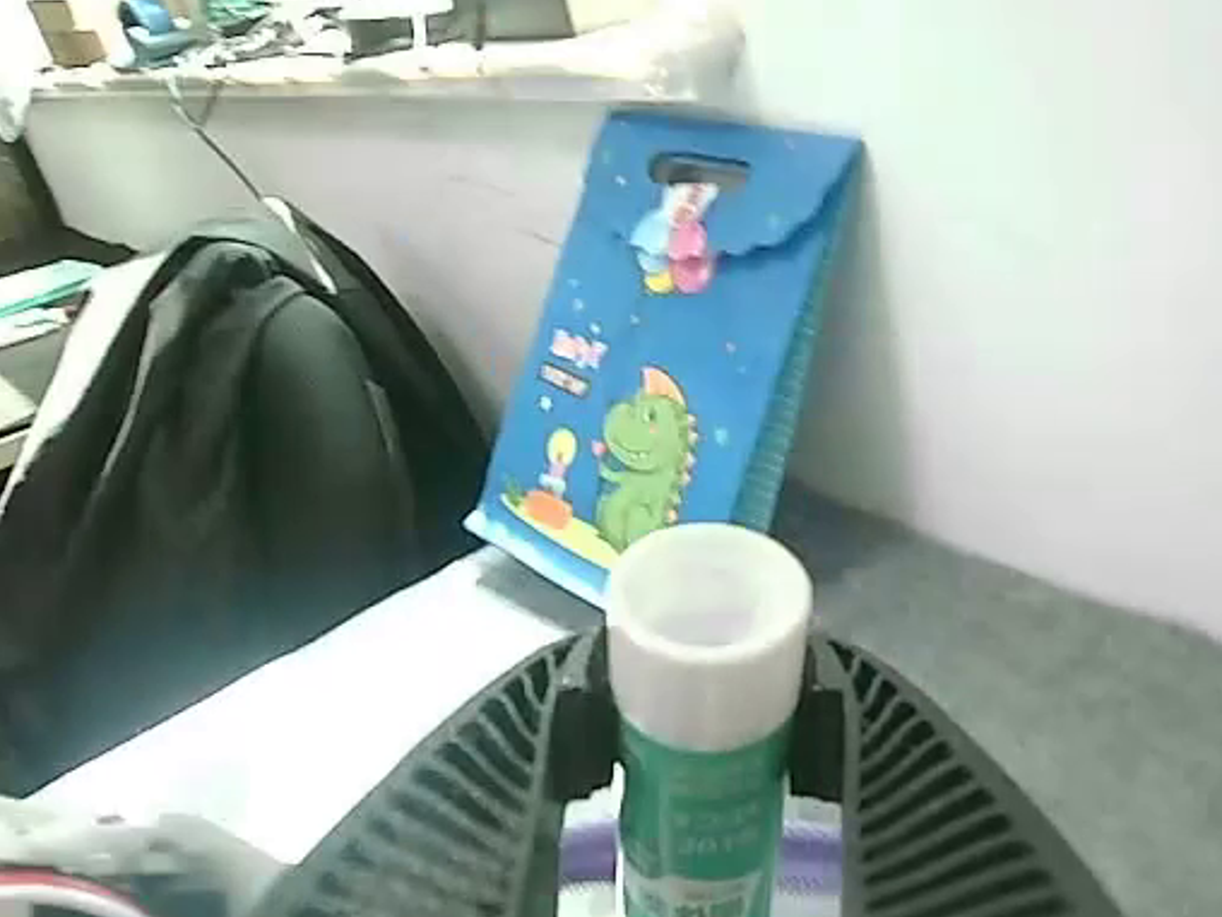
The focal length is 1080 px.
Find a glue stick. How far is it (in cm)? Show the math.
Pixel: (708, 802)
Edges: (624, 776), (787, 776)
Apparent span = 787 - 624 = 163 px
Physical span: about 1.8 cm
Distance = focal length * physical span / apparent span = 1080 * 1.8 / 163 = 11.9 cm
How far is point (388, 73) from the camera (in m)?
0.78
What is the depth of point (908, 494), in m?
0.62
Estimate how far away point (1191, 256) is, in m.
0.44
